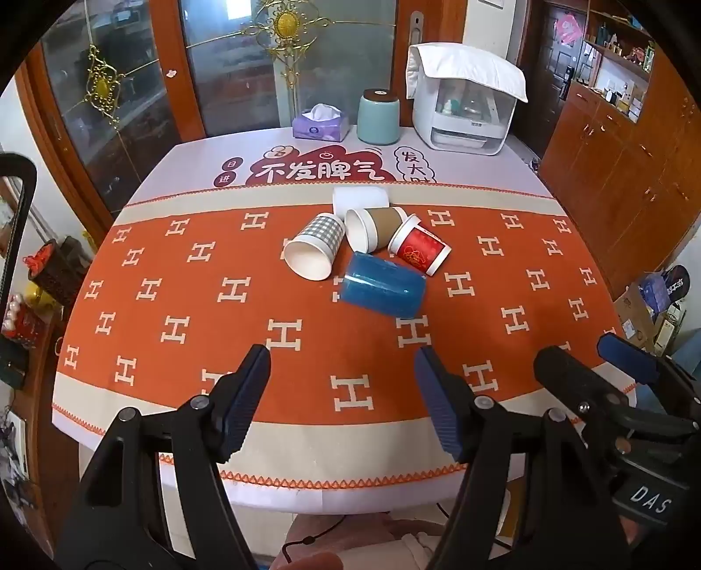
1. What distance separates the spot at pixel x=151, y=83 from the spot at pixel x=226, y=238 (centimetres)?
202.2
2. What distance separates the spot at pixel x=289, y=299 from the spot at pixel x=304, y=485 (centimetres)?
26.0
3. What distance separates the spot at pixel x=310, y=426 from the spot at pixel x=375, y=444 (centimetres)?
8.1
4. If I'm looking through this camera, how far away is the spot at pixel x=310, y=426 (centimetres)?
28.8
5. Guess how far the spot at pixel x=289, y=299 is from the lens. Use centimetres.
39.1
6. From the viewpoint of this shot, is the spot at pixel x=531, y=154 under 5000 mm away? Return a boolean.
true
